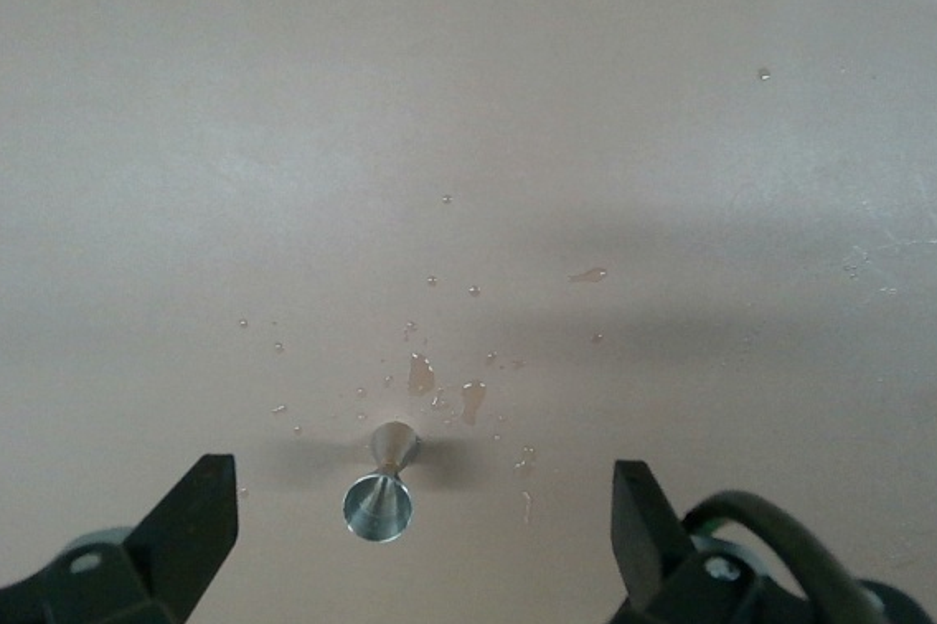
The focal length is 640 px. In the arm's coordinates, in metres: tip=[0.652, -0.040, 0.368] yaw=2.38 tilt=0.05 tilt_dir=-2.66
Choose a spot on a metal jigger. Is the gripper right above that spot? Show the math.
Metal jigger: pixel (378, 504)
Spot straight below the gripper: (447, 306)
Offset right in the picture ≈ -0.051 m
Offset up in the picture ≈ -0.129 m
Picture right, in the arm's axes = (cos(yaw), sin(yaw)) = (cos(2.38), sin(2.38)) = (-0.724, 0.690)
Picture up, in the arm's axes = (-sin(yaw), cos(yaw)) = (-0.690, -0.724)
Move = offset right × picture right + offset up × picture up = -0.051 × (-0.724, 0.690) + (-0.129) × (-0.690, -0.724) = (0.126, 0.058) m
New position = tip + move = (0.652, -0.040) + (0.126, 0.058) = (0.778, 0.018) m
Length of the move = √(0.126² + 0.058²) = 0.139 m
Lined up (within 0.02 m)? 0.139 ≥ 0.02, so no
